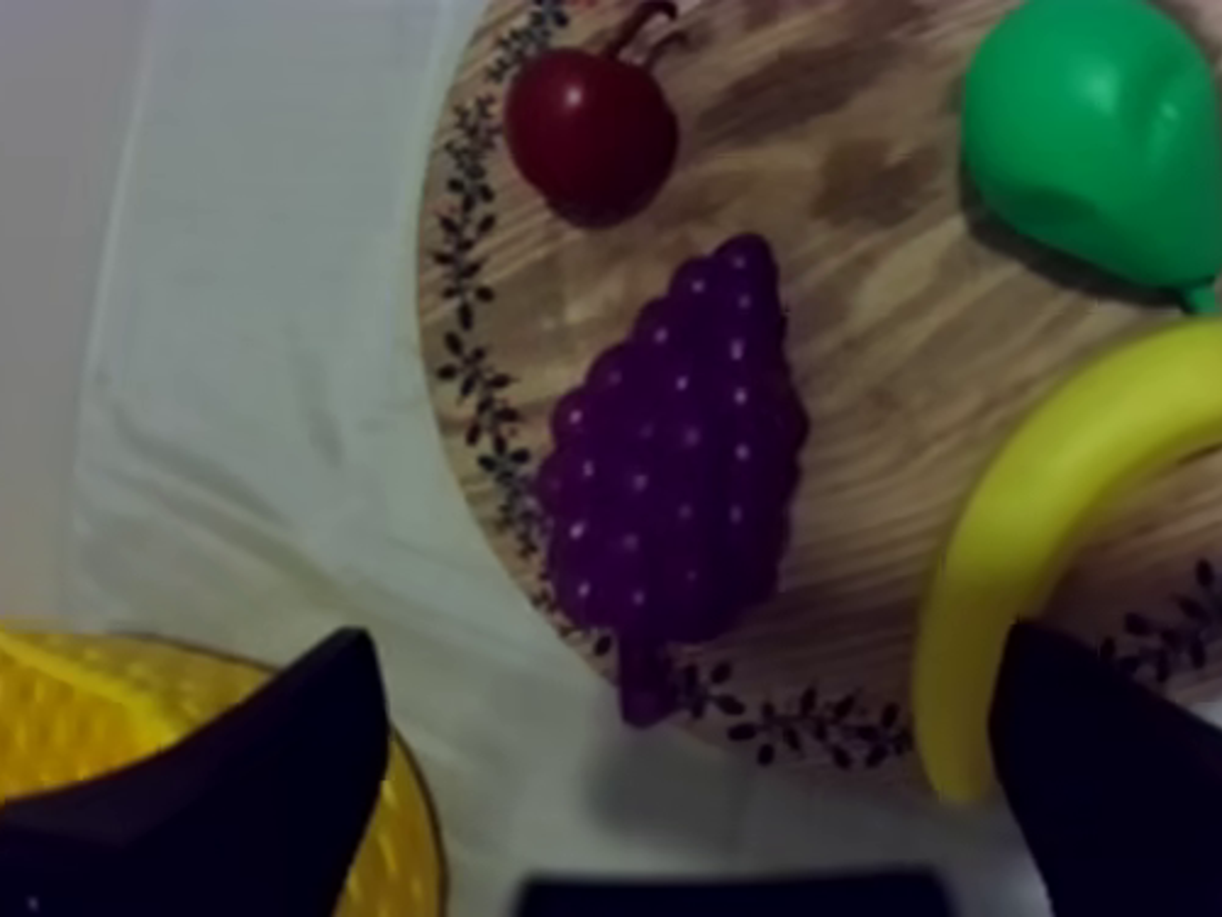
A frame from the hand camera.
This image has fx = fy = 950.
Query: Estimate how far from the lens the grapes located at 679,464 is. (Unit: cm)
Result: 24.5 cm
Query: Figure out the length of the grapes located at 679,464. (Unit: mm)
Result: 131 mm
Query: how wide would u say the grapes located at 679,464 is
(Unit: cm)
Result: 6.8 cm
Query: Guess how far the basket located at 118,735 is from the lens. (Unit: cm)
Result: 42.1 cm
